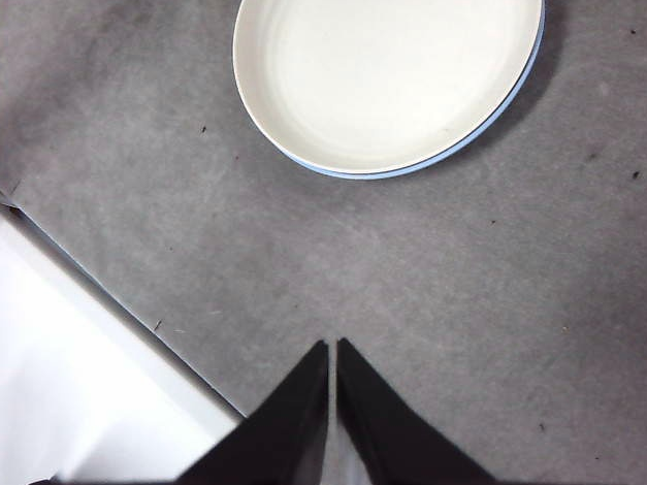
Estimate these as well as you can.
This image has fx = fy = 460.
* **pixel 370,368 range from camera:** 0.104m
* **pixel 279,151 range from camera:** 0.349m
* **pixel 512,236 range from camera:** 0.274m
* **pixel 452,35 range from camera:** 0.308m
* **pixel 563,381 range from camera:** 0.250m
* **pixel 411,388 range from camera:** 0.278m
